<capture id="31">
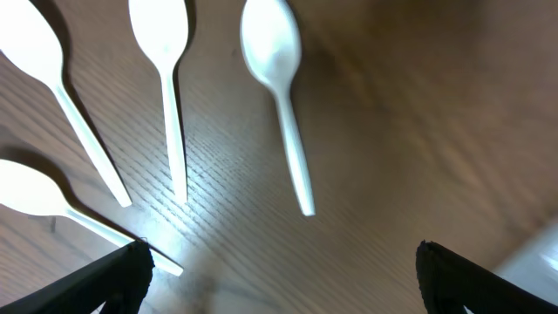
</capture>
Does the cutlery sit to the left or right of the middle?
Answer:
left
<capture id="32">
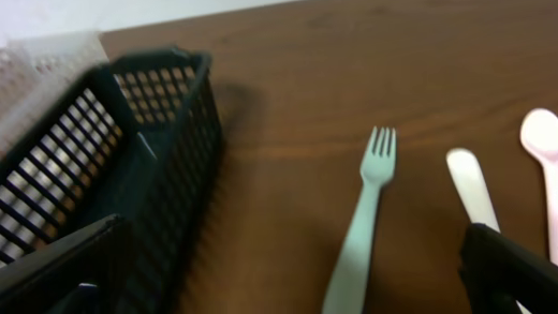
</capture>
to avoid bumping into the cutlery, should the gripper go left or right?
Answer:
left
